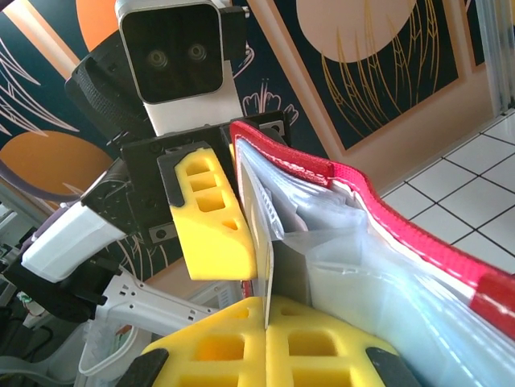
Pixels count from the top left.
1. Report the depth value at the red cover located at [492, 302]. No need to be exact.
5 centimetres
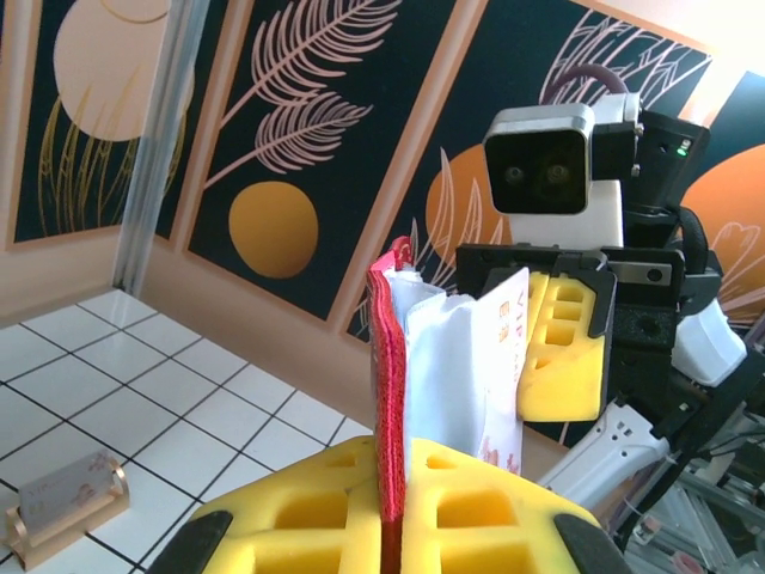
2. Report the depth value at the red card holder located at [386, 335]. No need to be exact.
7 centimetres
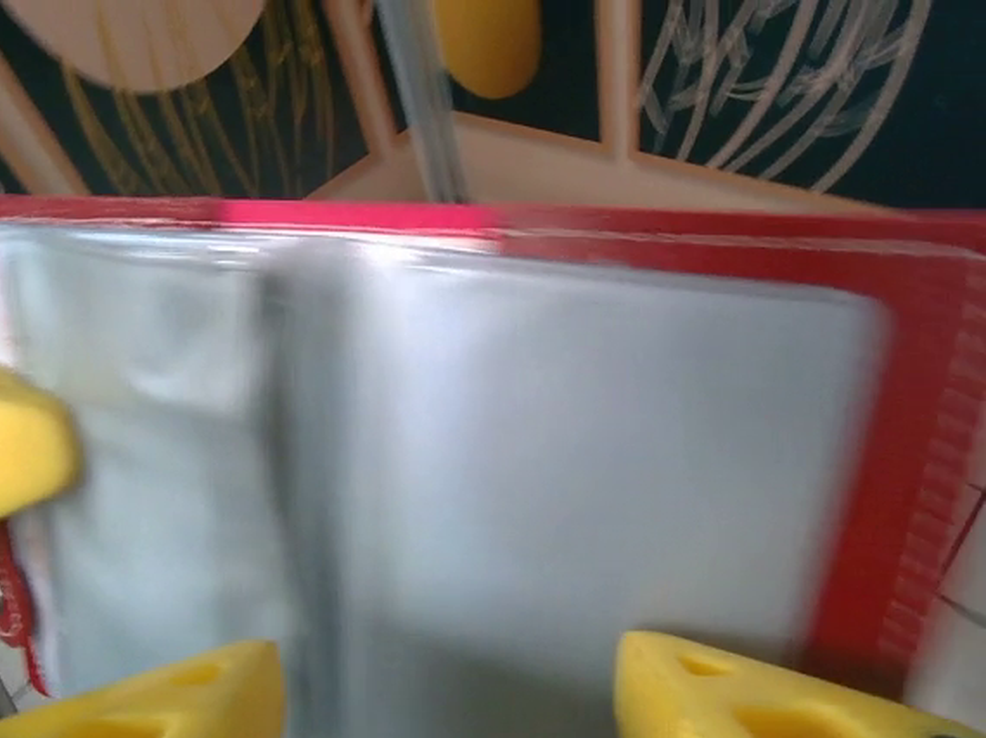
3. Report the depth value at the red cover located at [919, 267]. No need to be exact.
7 centimetres
